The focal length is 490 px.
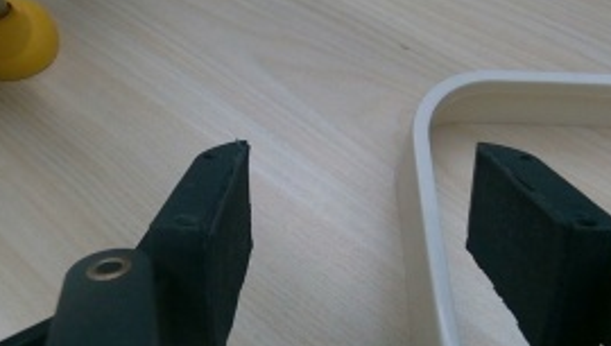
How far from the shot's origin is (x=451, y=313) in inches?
5.45

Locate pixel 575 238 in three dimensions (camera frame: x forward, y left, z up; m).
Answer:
(0.070, -0.039, -0.009)

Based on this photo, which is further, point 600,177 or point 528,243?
point 600,177

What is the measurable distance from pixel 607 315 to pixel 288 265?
12.0cm

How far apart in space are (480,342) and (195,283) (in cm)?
12.9

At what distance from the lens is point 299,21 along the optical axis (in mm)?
263

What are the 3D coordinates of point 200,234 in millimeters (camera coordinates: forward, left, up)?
(71, 15, -9)

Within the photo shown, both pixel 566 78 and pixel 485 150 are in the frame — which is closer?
pixel 485 150

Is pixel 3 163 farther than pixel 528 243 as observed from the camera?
Yes

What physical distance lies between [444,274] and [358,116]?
3.92 inches

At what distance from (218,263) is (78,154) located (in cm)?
15.4

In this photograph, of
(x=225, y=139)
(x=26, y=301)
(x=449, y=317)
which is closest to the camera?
(x=449, y=317)

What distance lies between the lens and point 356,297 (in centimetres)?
17.6

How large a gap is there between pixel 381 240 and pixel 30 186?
0.139m

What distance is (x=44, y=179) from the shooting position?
198mm

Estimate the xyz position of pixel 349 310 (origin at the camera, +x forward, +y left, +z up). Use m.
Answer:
(0.173, -0.015, -0.048)

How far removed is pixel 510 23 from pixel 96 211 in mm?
234

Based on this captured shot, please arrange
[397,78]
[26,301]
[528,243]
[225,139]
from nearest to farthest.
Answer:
[528,243] → [26,301] → [225,139] → [397,78]

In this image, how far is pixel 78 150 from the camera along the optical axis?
207 millimetres

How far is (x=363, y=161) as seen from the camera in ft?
0.690

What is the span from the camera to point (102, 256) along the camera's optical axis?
70 mm

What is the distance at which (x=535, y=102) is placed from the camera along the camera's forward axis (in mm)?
209

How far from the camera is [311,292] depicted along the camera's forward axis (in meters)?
0.176
